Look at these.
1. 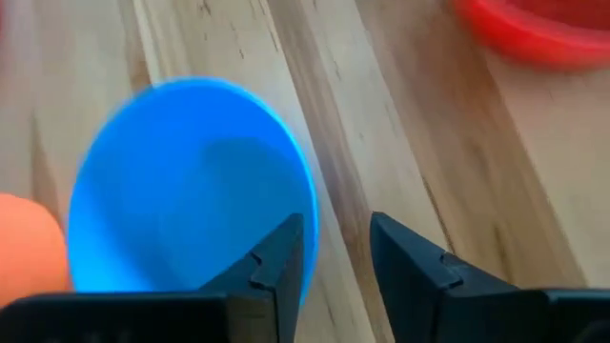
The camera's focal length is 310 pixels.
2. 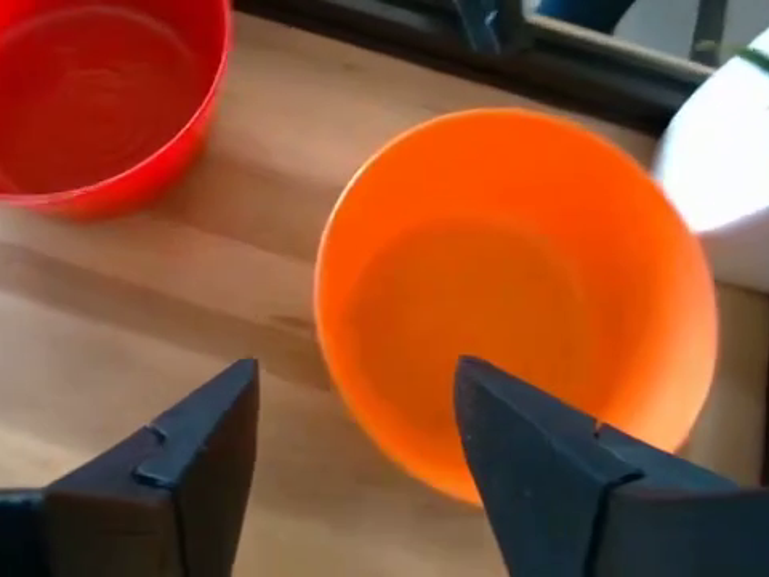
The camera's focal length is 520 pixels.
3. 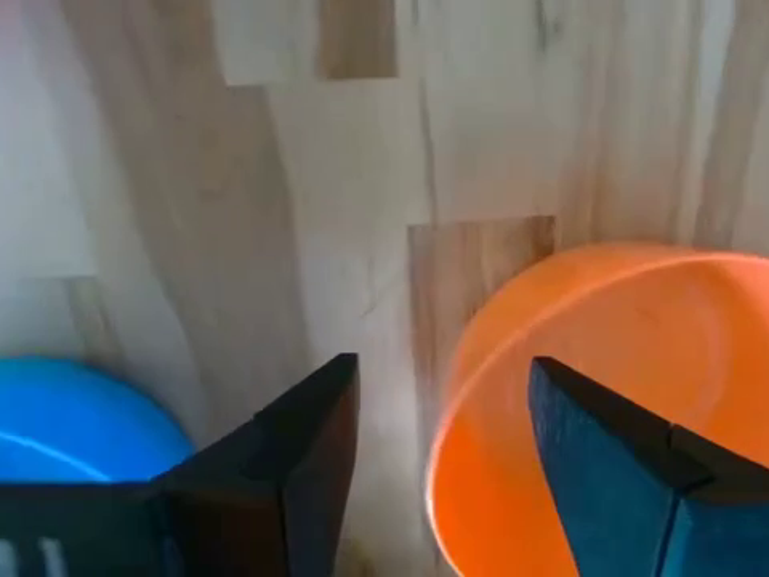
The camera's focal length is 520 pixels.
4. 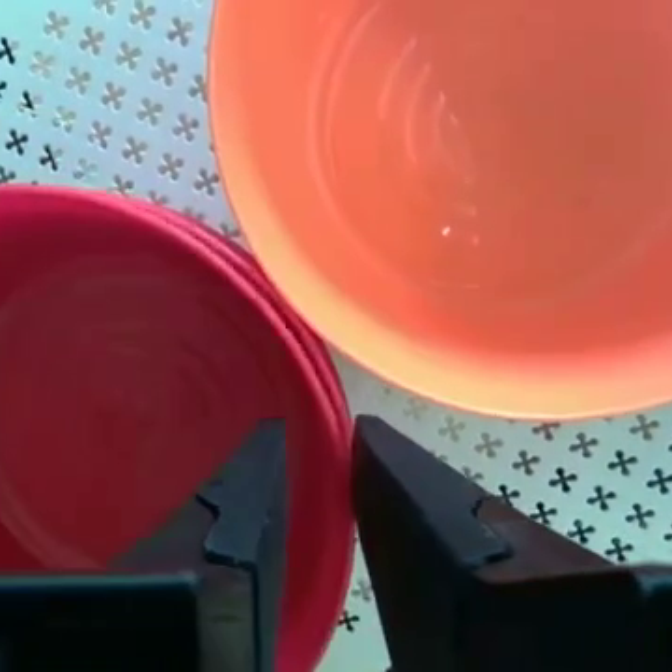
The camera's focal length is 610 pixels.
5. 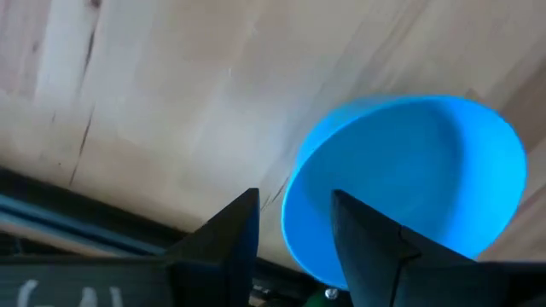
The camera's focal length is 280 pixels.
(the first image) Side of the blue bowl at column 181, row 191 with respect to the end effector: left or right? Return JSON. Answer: {"answer": "left"}
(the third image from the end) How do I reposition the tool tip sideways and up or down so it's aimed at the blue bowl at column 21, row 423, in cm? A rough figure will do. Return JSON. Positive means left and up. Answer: {"left_cm": 10, "up_cm": -2}
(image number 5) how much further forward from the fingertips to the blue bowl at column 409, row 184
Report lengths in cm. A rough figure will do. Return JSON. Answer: {"answer_cm": 7}
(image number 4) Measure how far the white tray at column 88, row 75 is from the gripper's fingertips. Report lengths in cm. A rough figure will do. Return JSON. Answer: {"answer_cm": 13}
